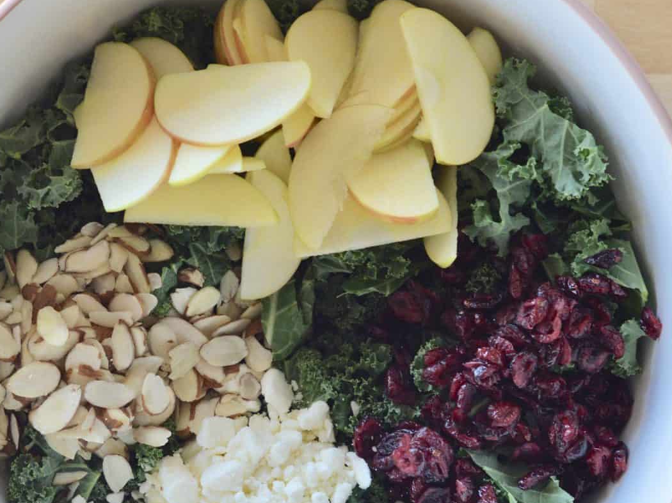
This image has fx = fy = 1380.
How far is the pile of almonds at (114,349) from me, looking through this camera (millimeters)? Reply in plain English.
The pile of almonds at (114,349) sits 574 mm from the camera.
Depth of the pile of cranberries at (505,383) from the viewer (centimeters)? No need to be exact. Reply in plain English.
The camera is separated from the pile of cranberries at (505,383) by 55 cm.
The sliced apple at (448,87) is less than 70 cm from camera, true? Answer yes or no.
Yes.
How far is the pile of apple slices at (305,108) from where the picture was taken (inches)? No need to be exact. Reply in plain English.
The camera sees the pile of apple slices at (305,108) at a depth of 22 in.
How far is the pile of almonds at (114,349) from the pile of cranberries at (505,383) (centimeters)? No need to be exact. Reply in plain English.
Going straight from the pile of almonds at (114,349) to the pile of cranberries at (505,383) covers 16 cm.
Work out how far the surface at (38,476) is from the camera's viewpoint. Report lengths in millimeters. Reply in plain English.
Relative to the camera, the surface at (38,476) sits at a depth of 566 mm.
